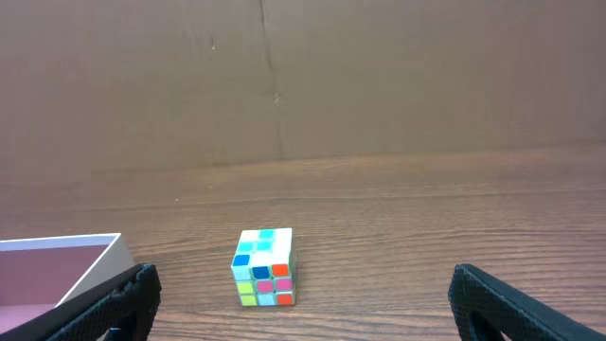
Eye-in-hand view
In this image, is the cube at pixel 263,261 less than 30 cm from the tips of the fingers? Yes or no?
Yes.
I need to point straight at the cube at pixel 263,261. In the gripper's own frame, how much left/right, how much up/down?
Left: 3.7 cm, then down: 13.7 cm.
